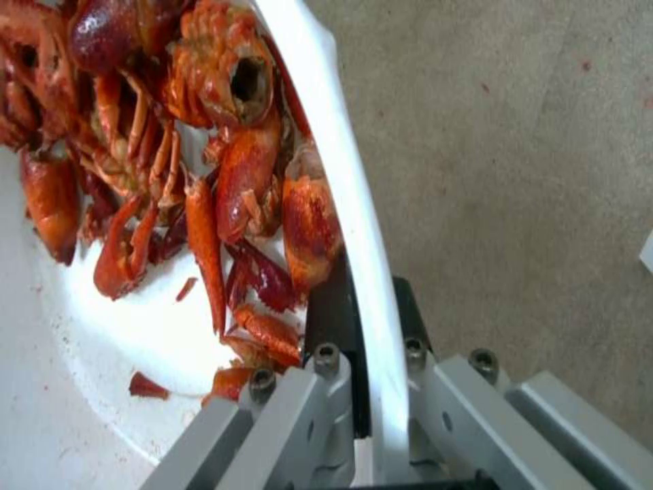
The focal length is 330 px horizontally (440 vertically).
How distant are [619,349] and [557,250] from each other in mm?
200

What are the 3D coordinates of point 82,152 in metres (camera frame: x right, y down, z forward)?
(-0.120, -0.036, 0.164)

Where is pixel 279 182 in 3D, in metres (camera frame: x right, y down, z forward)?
(-0.020, -0.021, 0.145)

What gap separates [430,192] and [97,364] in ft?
2.13

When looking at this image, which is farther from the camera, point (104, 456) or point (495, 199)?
point (495, 199)

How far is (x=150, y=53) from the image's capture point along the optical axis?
0.14m

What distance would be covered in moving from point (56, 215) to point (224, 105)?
11.3 centimetres

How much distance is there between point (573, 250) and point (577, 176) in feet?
0.35

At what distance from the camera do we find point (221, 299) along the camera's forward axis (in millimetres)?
165

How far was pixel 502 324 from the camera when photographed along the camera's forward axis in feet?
2.33

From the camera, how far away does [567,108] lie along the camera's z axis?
58.7 centimetres

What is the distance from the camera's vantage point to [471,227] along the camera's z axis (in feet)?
2.27

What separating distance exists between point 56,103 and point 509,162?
0.68 metres

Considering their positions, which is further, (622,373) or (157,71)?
(622,373)

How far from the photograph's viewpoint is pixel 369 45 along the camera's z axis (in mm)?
694

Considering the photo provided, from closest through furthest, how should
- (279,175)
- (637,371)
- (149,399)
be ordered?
1. (279,175)
2. (149,399)
3. (637,371)

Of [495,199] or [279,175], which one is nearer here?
[279,175]

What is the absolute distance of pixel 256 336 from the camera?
6.54 inches

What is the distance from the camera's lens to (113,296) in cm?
18.6

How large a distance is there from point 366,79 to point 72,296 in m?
0.64

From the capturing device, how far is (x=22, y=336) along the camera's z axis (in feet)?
0.62

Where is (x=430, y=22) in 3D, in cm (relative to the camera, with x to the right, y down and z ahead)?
(20.3, -32.9, 64.3)

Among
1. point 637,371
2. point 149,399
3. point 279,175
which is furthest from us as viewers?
point 637,371
